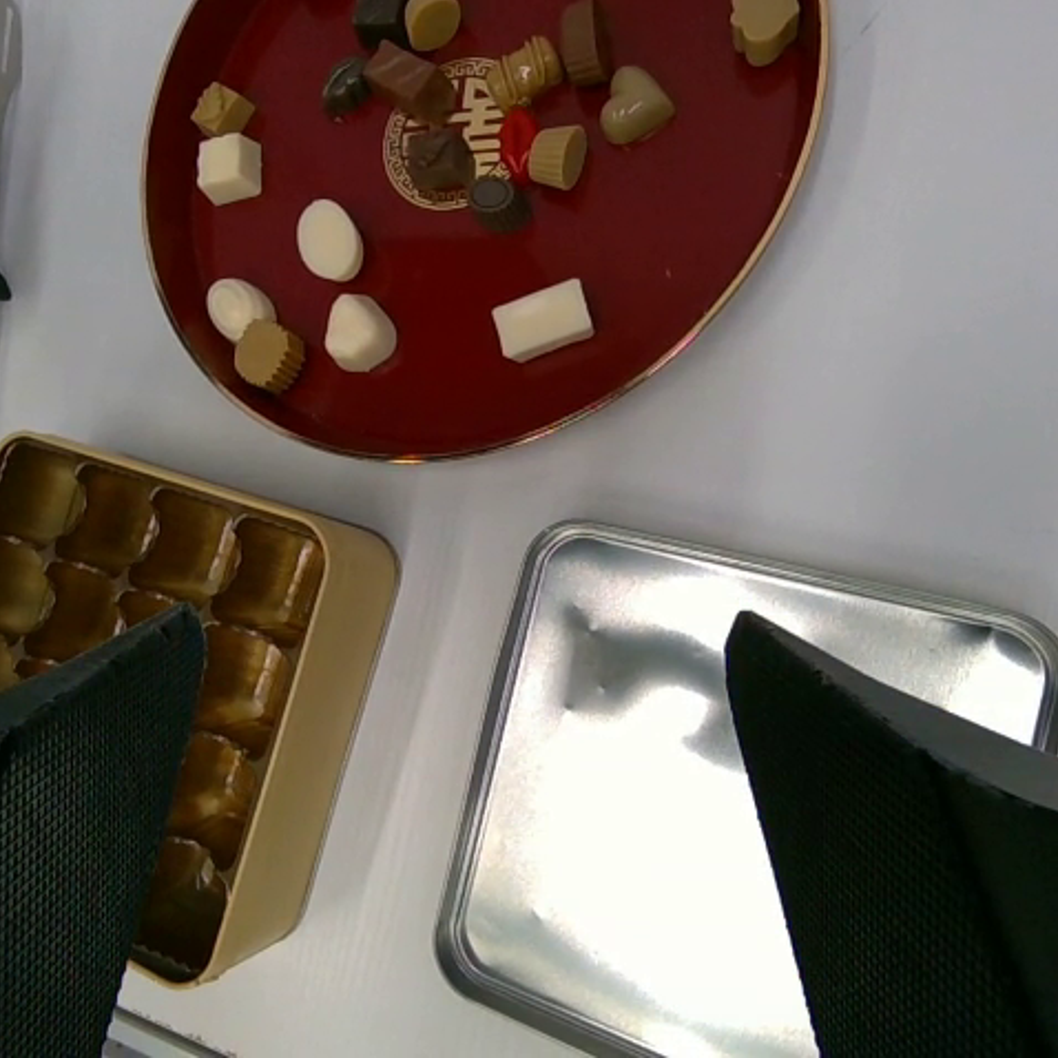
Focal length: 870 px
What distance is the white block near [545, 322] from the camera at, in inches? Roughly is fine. 13
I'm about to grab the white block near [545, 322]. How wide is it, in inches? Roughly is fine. 1
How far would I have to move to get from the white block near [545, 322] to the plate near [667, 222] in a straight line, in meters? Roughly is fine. 0.06
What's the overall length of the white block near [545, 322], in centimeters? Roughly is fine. 4
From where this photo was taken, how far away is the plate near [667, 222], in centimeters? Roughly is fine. 34
